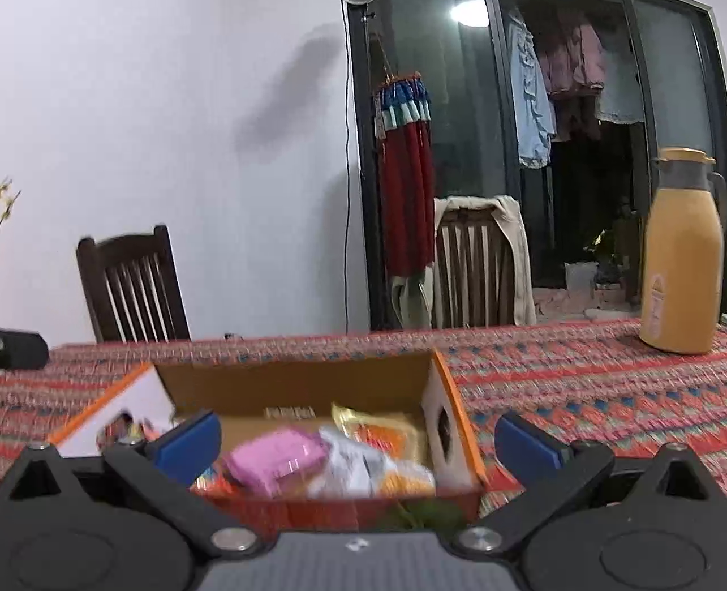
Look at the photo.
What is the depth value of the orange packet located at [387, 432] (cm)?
38.7 cm.
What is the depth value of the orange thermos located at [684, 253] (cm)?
48.8 cm.
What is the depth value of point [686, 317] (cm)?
49.8 cm.
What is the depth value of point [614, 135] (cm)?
316.7 cm.
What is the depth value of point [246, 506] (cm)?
21.7 cm.
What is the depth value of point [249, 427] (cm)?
43.4 cm.
